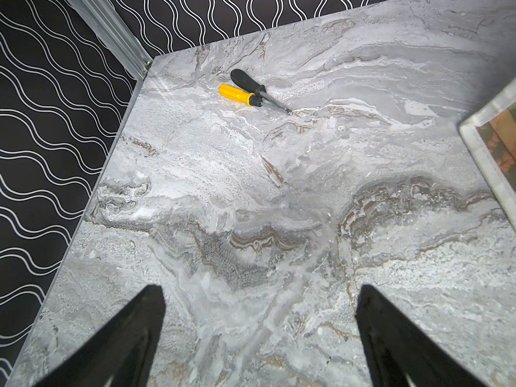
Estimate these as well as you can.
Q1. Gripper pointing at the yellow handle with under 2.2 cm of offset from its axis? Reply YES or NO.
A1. NO

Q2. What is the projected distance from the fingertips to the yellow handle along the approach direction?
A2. about 31.5 cm

